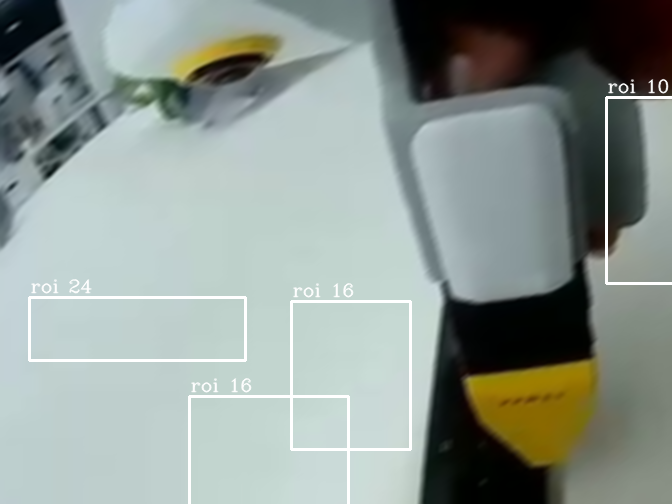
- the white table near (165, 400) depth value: 213 millimetres.
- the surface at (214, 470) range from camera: 171 millimetres.
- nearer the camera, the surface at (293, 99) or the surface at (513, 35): The surface at (513, 35).
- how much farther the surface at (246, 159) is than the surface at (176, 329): 152 millimetres.
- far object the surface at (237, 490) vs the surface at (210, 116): The surface at (210, 116).
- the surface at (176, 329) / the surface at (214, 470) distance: 101 millimetres.
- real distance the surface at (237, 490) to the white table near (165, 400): 74 millimetres.
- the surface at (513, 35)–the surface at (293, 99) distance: 471 millimetres.
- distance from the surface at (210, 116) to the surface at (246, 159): 171 millimetres.
